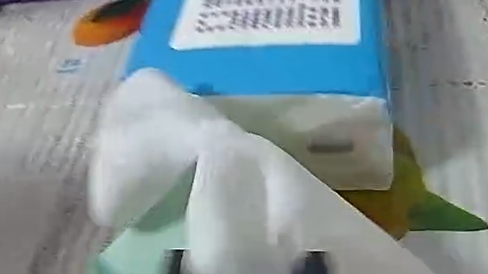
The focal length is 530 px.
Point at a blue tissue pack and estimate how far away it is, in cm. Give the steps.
Location: (267, 9)
Endpoints: (133, 46), (383, 27)
Apparent span = sqrt((383 - 133)**2 + (46 - 27)**2) = 251 px
Actual span ~ 8.7 cm
Depth = focal length * actual span / apparent span = 530 * 8.7 / 251 = 18.4 cm
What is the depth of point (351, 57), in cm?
16.1
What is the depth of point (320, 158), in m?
0.180
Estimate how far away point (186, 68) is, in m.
0.172
